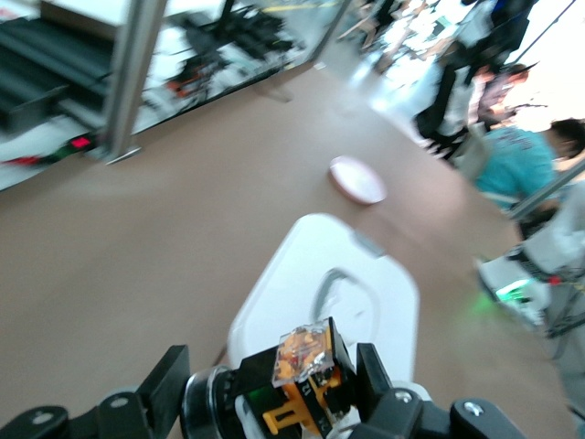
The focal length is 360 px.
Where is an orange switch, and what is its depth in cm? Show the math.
Pixel: (307, 373)
Edge pixels: (256, 415), (349, 359)
Span in the image = sqrt((349 - 256)^2 + (415 - 359)^2) = 109 px
Physical span: about 3.9 cm
Distance = focal length * physical span / span in the image = 360 * 3.9 / 109 = 12.9 cm
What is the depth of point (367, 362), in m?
0.134
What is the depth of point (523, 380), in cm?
85.4
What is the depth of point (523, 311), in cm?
103.1
